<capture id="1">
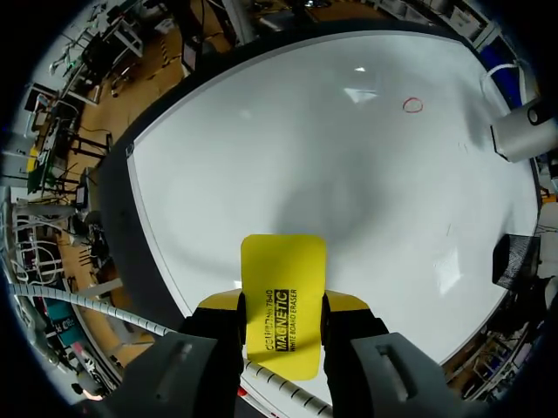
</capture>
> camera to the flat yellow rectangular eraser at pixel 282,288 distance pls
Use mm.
91 mm
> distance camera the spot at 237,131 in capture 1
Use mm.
182 mm
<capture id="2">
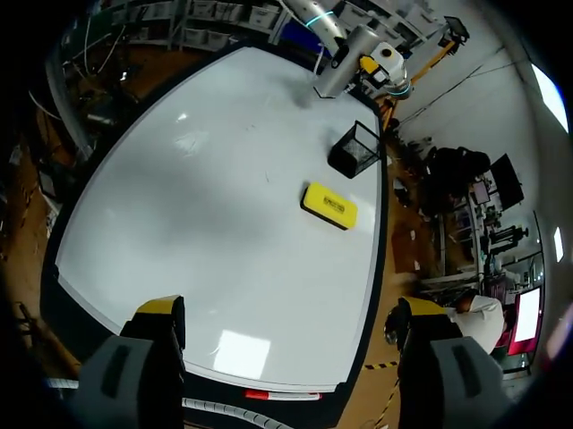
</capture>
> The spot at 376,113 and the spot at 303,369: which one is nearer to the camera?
the spot at 303,369
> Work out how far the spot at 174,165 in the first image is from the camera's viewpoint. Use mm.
190 mm
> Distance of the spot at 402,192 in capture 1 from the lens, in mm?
164 mm
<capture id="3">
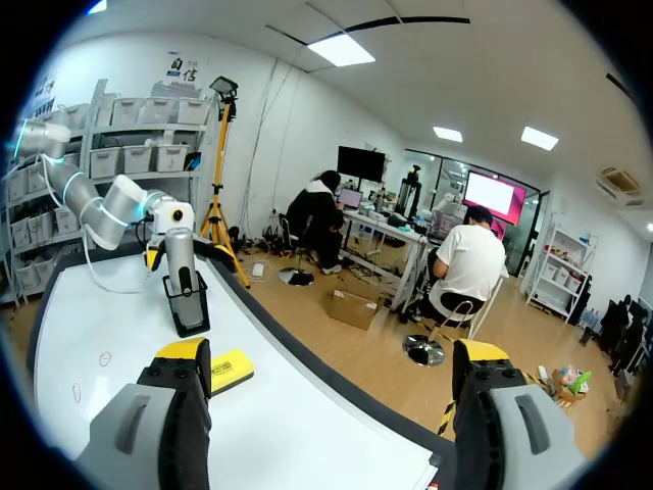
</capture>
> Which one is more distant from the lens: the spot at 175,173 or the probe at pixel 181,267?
the spot at 175,173
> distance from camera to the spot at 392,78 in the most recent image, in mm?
2212 mm
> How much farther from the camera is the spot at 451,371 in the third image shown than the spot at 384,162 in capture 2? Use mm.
748 mm
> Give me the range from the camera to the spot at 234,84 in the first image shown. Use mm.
184 mm
